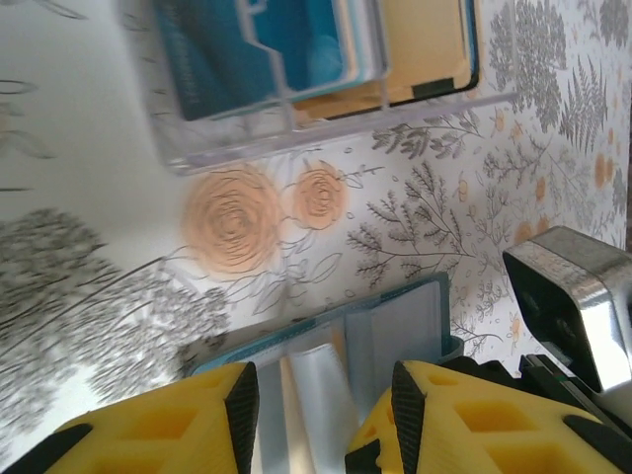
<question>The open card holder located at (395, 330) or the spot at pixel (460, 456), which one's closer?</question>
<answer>spot at pixel (460, 456)</answer>
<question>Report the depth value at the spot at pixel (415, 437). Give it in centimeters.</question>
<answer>7.7</answer>
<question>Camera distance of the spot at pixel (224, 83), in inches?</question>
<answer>4.2</answer>
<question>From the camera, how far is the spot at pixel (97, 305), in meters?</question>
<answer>0.114</answer>
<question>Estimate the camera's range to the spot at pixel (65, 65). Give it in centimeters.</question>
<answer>10.5</answer>
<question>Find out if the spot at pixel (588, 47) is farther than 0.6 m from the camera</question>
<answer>no</answer>
